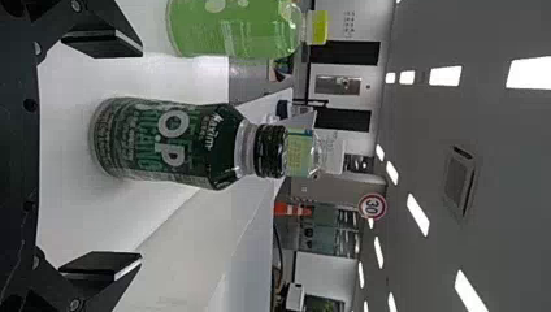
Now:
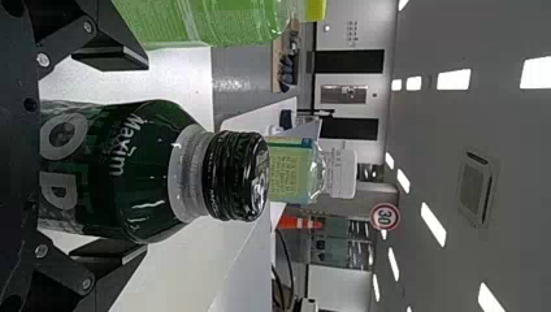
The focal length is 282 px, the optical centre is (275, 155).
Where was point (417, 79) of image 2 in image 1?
[411, 74]
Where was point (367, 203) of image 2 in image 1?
[356, 193]
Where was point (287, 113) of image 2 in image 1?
[284, 103]
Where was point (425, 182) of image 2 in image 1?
[413, 175]
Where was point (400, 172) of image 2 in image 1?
[390, 164]
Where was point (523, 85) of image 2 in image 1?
[508, 84]
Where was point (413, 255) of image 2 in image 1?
[398, 244]
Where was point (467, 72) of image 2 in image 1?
[458, 69]
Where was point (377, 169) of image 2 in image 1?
[368, 161]
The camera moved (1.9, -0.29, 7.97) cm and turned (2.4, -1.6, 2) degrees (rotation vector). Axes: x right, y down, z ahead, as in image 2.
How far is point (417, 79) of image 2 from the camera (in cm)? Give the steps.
Match in image 1: (411, 74)
Lens distortion: small
With the camera's turn undone = (411, 74) rotated by (-2.4, 1.6, -2) degrees = (416, 81)
Parallax in y = 81 - 79 = 2 px, too small to triangulate
Depth ≈ 647.6 cm
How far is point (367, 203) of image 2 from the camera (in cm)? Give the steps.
Match in image 1: (356, 193)
Lens distortion: small
With the camera's turn undone = (356, 193) rotated by (-2.4, 1.6, -2) degrees = (367, 202)
Parallax in y = 202 - 203 = -1 px, too small to triangulate
Depth ≈ 784.3 cm
